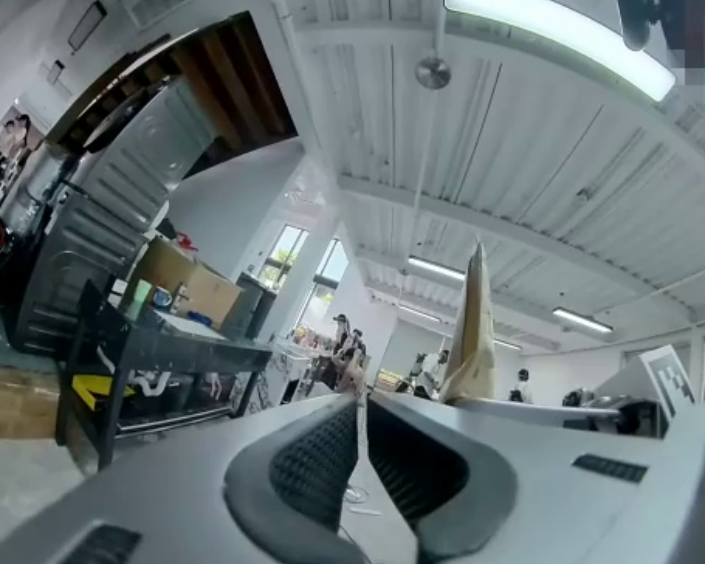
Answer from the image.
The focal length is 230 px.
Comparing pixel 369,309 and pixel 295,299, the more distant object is pixel 369,309.
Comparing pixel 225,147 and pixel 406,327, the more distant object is pixel 406,327.
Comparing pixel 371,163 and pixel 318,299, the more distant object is pixel 318,299.
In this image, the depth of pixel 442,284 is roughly 376cm.
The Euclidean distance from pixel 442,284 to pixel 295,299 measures 245cm.
